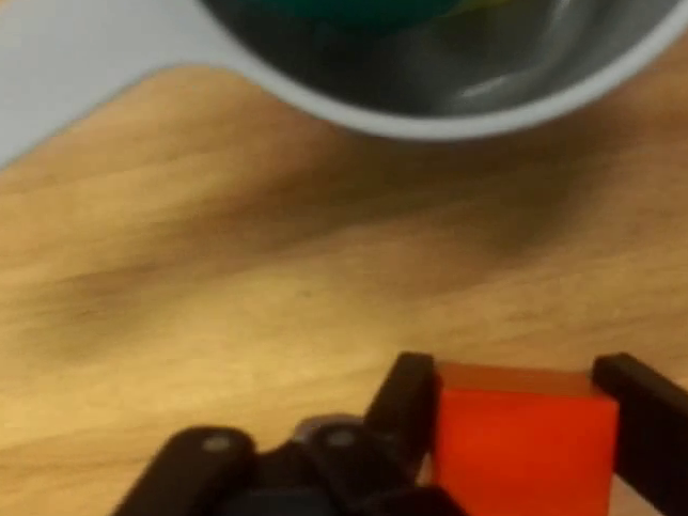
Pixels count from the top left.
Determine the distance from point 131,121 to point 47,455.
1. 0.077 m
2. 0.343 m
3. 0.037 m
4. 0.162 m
1
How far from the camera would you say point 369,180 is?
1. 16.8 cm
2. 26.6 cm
1
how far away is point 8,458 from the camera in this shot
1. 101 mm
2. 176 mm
2
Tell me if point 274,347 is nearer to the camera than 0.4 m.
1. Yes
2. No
1
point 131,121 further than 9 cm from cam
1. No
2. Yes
2
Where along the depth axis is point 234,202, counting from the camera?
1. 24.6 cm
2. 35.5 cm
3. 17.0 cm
3
